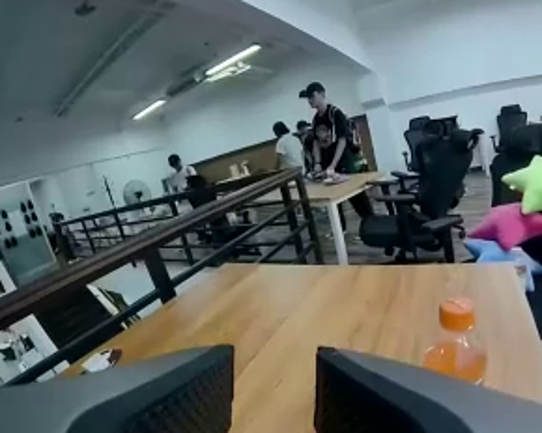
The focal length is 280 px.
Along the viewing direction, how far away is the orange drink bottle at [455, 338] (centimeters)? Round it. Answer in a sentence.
The camera sees the orange drink bottle at [455, 338] at a depth of 20 centimeters.
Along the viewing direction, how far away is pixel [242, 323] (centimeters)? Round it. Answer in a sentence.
The camera sees pixel [242, 323] at a depth of 69 centimeters.
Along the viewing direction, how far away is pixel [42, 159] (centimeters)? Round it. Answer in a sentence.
The camera sees pixel [42, 159] at a depth of 478 centimeters.
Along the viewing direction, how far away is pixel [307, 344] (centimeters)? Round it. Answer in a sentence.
The camera sees pixel [307, 344] at a depth of 56 centimeters.
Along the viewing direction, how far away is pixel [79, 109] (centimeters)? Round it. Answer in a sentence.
The camera sees pixel [79, 109] at a depth of 524 centimeters.
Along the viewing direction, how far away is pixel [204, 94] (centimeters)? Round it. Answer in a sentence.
The camera sees pixel [204, 94] at a depth of 609 centimeters.
